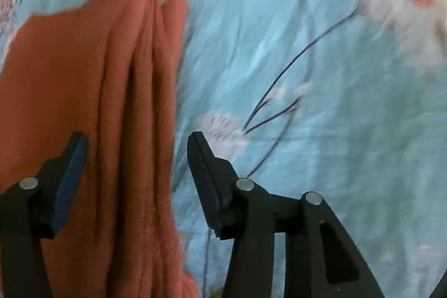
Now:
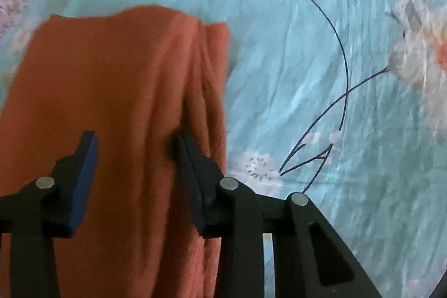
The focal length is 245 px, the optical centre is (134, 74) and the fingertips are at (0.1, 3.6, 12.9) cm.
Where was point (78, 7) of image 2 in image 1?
[56, 5]
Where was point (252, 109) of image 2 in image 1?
[211, 72]
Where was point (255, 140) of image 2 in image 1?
[215, 100]
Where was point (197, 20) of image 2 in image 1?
out of view
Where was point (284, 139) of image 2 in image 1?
[247, 97]
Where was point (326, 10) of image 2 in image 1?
out of view
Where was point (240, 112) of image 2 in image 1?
[200, 76]
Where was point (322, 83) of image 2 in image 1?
[284, 38]
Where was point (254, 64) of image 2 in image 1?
[212, 30]
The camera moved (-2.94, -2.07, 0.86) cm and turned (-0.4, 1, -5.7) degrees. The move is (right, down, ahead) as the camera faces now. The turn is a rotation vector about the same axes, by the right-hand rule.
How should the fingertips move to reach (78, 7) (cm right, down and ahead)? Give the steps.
In image 1: (56, 5)
Lens distortion: too large to triangulate
Depth by eye ~ 33.1 cm
Right of the camera ~ -8.0 cm
Down from the camera ~ -9.5 cm
From the fingertips = (right, down, depth) - fingertips = (-8.0, -9.5, 33.1) - (0.1, 3.6, 12.9) = (-8.1, -13.1, 20.2) cm
Between the fingers? no
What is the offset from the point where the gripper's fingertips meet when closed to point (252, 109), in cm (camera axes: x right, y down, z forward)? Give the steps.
In image 1: (211, 72)
Lens distortion: too large to triangulate
Depth by eye ~ 14.7 cm
Right of the camera ~ 7.8 cm
Down from the camera ~ 2.3 cm
From the fingertips = (right, down, depth) - fingertips = (7.8, 2.3, 14.7) - (0.1, 3.6, 12.9) = (7.7, -1.3, 1.8) cm
Between the fingers? no
